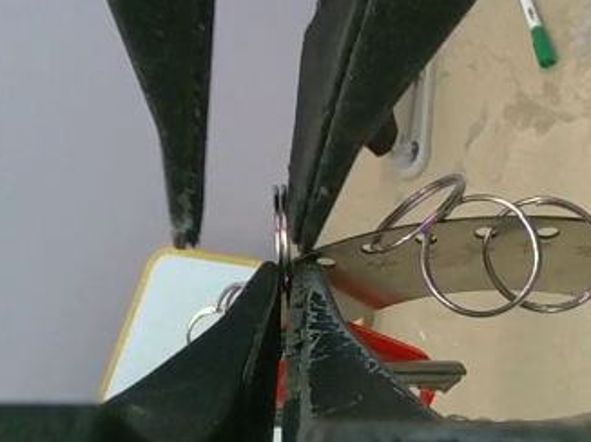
Which is nearer in depth, point 352,307 or point 265,229? Answer in a sentence.
Answer:
Of point 352,307 and point 265,229, the camera is closer to point 352,307.
Which is nearer in depth, point 218,326 or point 216,151? Answer in a sentence.
Answer:
Of point 218,326 and point 216,151, the camera is closer to point 218,326.
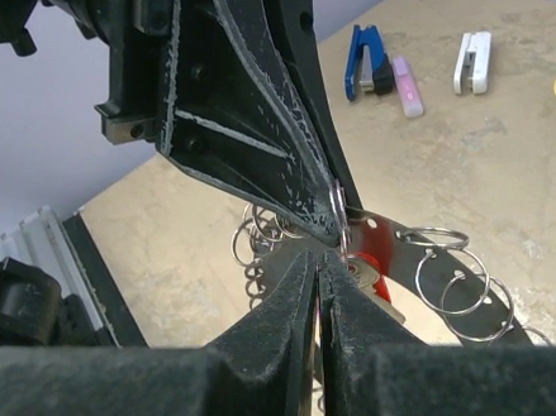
Which is nearer in depth, point 399,163 or point 80,6? Answer in a sentence.
Answer:
Of point 399,163 and point 80,6, the camera is closer to point 80,6.
Which is nearer in depth, point 37,340 or point 490,177? Answer in a sentence.
Answer:
Of point 37,340 and point 490,177, the camera is closer to point 37,340.
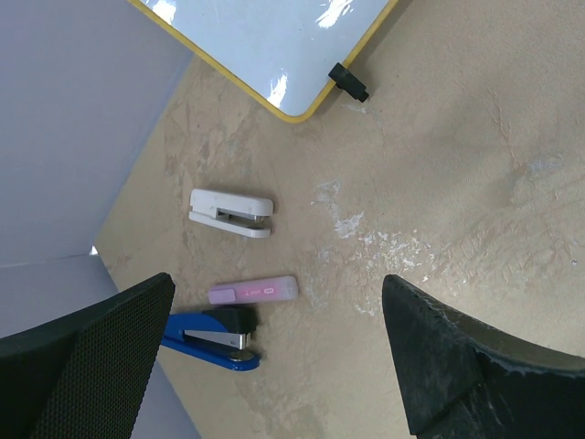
Which is nearer in depth, point 512,152 or point 47,69? Answer in a sentence.
Answer:
Of point 512,152 and point 47,69, the camera is closer to point 512,152.
Which is nearer in depth, point 512,420 or point 361,109? Answer in a sentence.
Answer:
Of point 512,420 and point 361,109, the camera is closer to point 512,420.
